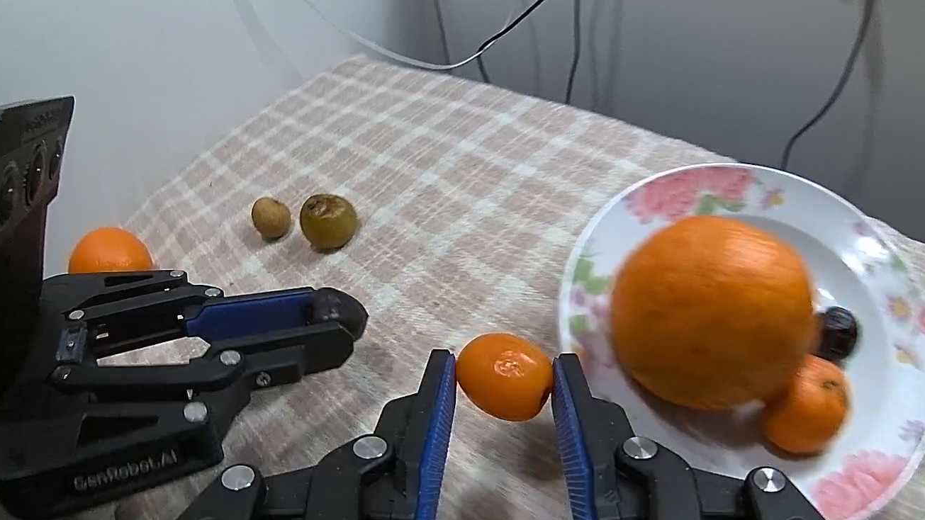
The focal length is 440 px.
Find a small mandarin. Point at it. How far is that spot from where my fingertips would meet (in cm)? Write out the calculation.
Where the fingertips would meet: pixel (502, 375), depth ≈ 12.9 cm
Small mandarin: pixel (505, 375), depth ≈ 11.4 cm
Forward = object depth - fingertip depth = 11.4 - 12.9 = -1.5 cm
Right of the fingertips ≈ 0.0 cm
Down from the fingertips ≈ -0.4 cm
Total distance = √(forward² + right² + down²) = √((-1.5)² + 0.0² + (-0.4)²) = 1.6 cm
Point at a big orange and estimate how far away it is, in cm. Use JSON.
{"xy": [709, 307], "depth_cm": 10.7}
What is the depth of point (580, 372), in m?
0.111
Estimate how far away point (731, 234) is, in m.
0.114
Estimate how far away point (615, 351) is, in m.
0.148
